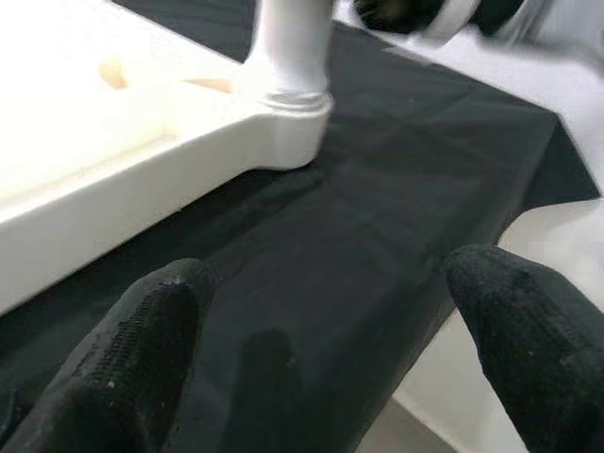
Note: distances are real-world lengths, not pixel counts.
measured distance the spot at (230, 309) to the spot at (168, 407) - 95 mm
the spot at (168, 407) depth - 69 mm
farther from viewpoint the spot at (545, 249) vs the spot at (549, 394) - the spot at (545, 249)
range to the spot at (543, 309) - 69 mm
